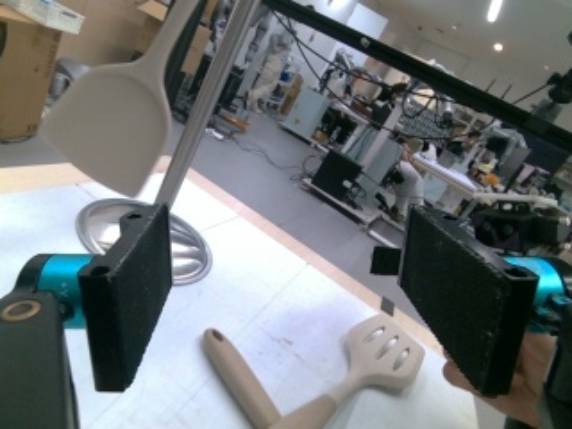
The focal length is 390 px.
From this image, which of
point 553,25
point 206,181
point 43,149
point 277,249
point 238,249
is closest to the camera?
point 238,249

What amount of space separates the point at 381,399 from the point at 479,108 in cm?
78.9

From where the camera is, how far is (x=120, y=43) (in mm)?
2906

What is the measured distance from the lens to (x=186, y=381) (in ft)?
0.92

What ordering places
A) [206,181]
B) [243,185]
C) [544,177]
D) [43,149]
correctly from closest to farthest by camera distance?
[206,181] < [43,149] < [243,185] < [544,177]

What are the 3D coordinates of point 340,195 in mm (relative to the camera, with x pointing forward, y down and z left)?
(3168, -151, -428)

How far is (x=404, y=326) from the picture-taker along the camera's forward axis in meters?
0.57

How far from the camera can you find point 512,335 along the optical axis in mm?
68

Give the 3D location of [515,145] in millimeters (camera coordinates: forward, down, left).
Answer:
(3681, -621, -2057)

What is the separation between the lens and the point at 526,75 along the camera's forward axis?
457.6 centimetres

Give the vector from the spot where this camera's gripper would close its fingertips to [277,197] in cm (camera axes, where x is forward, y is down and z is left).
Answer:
(270.0, -13.0, 6.3)

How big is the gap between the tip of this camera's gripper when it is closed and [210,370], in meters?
0.23

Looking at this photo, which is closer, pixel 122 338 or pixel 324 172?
pixel 122 338

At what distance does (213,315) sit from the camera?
1.180 feet

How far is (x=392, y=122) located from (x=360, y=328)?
3073 millimetres

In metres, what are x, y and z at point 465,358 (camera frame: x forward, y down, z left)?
(0.077, 0.027, -0.034)

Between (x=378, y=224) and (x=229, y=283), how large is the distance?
309.2cm

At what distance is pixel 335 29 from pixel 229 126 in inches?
106.25

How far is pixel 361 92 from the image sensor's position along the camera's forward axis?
3.97 meters

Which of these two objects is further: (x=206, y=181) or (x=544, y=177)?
(x=544, y=177)

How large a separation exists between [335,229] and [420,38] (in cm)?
323.1

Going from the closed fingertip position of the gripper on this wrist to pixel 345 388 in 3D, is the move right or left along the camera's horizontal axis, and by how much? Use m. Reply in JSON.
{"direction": "right", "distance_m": 0.053}

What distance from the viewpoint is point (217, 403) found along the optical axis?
0.28 m

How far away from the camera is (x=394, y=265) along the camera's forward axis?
332mm

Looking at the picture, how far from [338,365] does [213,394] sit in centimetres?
15.3

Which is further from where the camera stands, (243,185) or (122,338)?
(243,185)

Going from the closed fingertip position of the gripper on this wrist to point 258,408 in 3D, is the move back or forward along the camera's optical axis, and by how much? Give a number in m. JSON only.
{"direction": "forward", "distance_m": 0.160}
